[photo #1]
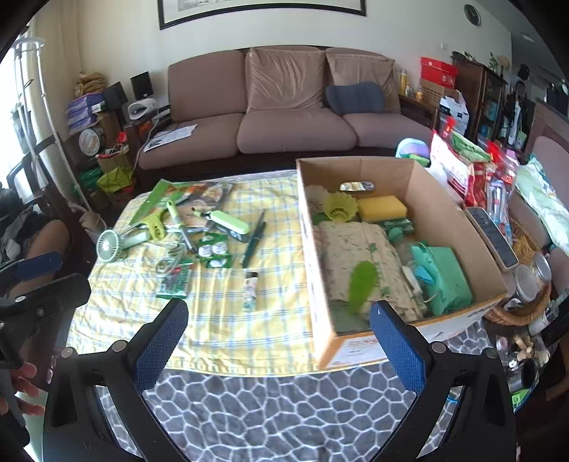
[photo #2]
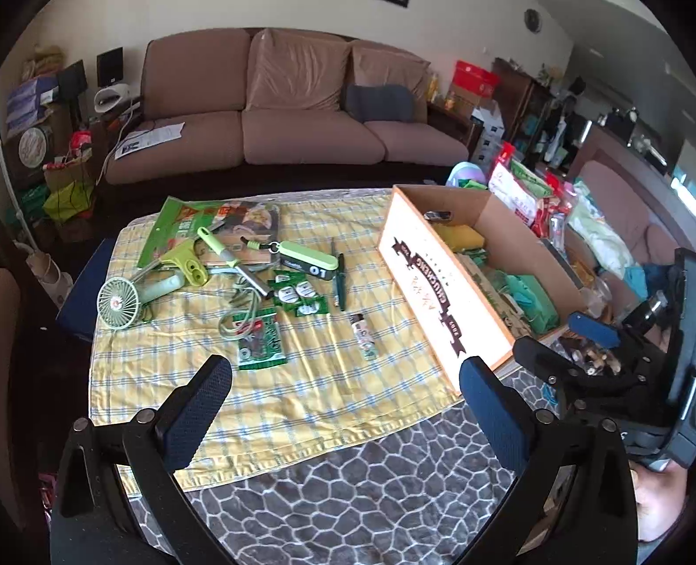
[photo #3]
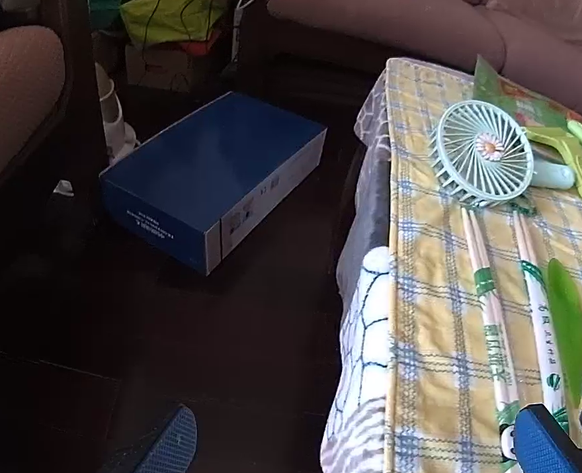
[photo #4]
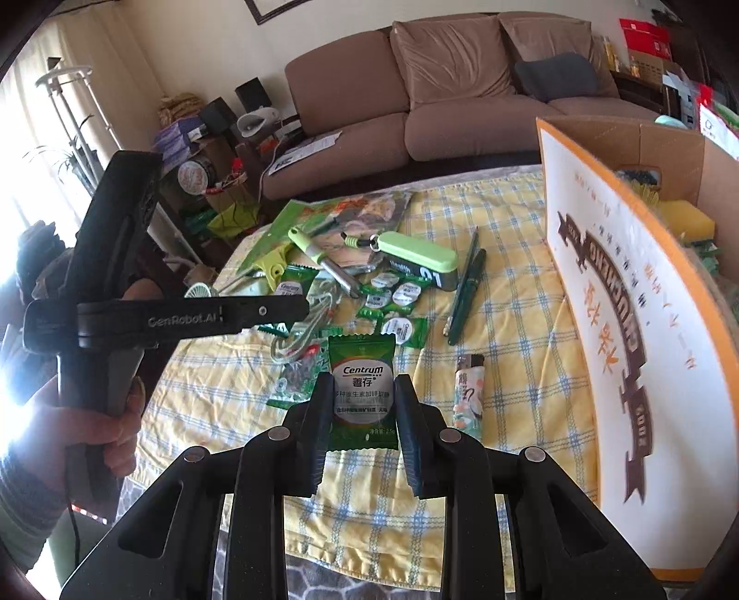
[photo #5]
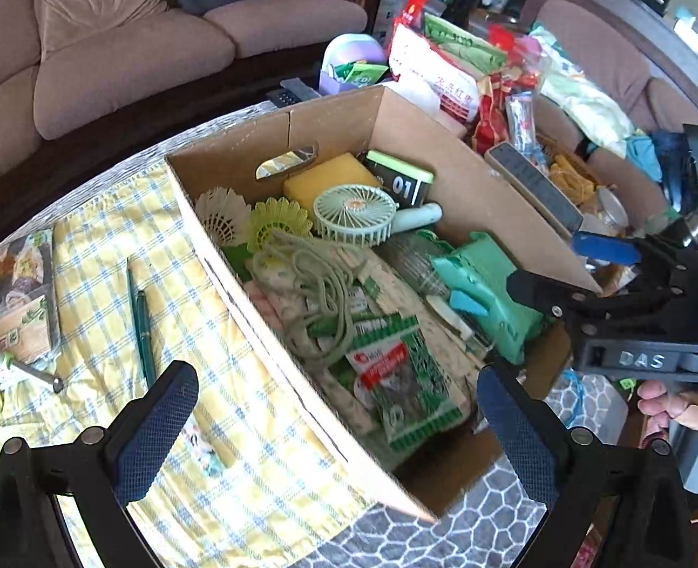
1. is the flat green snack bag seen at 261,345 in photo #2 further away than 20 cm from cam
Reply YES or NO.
YES
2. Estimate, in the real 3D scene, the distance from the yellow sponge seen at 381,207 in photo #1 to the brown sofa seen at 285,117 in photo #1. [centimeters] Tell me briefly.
roughly 95.7 cm
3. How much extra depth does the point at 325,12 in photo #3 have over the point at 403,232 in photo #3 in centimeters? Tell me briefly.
Roughly 62.5 cm farther from the camera.
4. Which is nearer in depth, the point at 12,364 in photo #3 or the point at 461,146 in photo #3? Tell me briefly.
The point at 461,146 in photo #3, it seems.
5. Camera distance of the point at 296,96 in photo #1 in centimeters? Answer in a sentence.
The depth is 125.7 cm.
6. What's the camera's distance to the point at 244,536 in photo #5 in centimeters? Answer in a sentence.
It's 23.6 cm away.
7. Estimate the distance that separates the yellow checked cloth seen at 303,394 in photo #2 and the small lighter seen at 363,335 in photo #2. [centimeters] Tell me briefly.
Just about 12.8 cm.
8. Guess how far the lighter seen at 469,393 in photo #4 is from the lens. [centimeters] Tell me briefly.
Looks like 20.0 cm.
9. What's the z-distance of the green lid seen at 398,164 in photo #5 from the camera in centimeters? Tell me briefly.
Maybe 36.8 cm.
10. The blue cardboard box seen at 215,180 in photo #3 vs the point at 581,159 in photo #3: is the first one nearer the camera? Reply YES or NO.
NO
